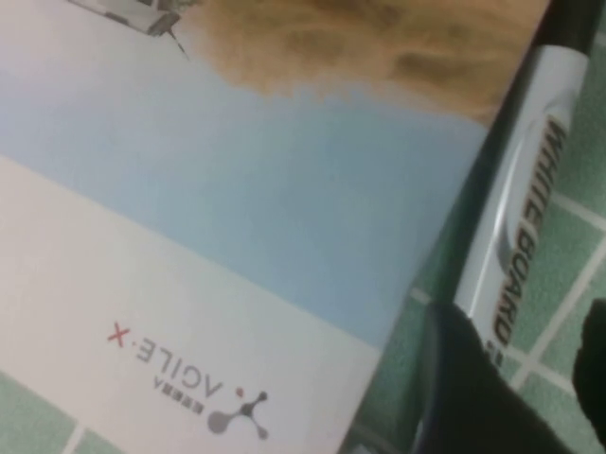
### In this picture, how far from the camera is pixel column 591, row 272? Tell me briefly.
Depth: 0.153 m.

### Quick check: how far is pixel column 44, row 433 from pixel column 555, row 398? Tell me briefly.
roughly 0.146 m

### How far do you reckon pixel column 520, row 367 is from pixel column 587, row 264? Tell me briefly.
~0.033 m

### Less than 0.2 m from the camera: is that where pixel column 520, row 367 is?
yes

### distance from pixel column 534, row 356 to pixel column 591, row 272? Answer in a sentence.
My estimate is 0.027 m.

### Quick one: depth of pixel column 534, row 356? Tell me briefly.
Close to 0.156 m.

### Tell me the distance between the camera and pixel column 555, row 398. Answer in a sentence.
I'd say 0.155 m.

